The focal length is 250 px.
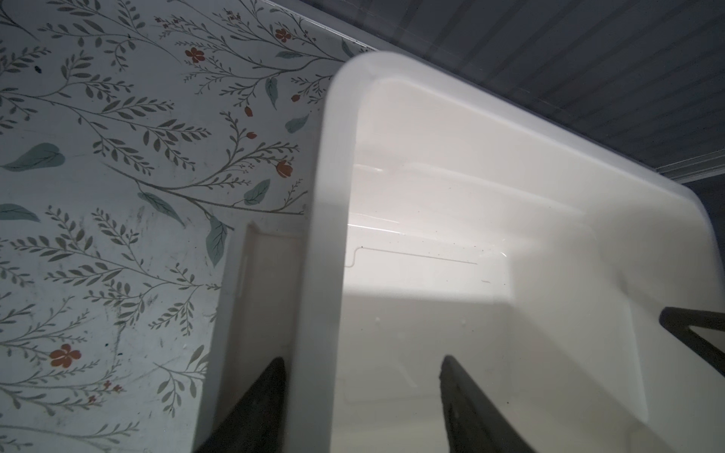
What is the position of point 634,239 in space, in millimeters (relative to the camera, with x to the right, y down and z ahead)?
(250, 12, 233)

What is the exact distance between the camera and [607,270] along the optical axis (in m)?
0.26

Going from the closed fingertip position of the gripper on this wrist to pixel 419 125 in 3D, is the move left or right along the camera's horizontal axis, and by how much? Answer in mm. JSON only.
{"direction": "right", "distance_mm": 30}

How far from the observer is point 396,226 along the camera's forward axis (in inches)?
11.02

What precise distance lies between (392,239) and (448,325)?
11.4 cm

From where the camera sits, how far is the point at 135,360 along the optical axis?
0.19m

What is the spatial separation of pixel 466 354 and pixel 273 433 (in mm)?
272

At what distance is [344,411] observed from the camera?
0.761 feet

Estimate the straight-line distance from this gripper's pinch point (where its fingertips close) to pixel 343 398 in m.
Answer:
0.17

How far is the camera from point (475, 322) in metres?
0.31

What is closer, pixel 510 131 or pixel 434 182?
pixel 510 131

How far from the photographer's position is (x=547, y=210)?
0.22 metres

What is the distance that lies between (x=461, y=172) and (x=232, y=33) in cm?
26.5

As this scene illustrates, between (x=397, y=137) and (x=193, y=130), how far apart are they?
197 millimetres

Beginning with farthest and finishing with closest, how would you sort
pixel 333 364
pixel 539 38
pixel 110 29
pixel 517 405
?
pixel 539 38 > pixel 517 405 > pixel 110 29 > pixel 333 364

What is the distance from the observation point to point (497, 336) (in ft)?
1.04

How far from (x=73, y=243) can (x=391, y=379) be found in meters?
0.28

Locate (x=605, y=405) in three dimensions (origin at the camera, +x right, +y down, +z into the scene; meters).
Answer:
(0.229, 0.158, 0.240)

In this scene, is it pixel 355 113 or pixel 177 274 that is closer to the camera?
pixel 355 113

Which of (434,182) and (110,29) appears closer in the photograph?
(434,182)

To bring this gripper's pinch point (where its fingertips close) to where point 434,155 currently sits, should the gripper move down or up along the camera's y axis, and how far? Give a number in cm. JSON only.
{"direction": "up", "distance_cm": 9.1}

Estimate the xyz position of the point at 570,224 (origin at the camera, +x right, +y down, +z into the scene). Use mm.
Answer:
(201, -2, 246)

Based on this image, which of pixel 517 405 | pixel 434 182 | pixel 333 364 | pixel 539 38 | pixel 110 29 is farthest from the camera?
pixel 539 38

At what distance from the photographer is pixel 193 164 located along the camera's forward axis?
0.736ft

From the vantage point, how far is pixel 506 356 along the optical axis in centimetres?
31.7

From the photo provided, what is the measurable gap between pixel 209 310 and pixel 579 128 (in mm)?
694

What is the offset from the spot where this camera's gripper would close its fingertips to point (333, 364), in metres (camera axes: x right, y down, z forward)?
(-0.008, -0.012, -0.018)
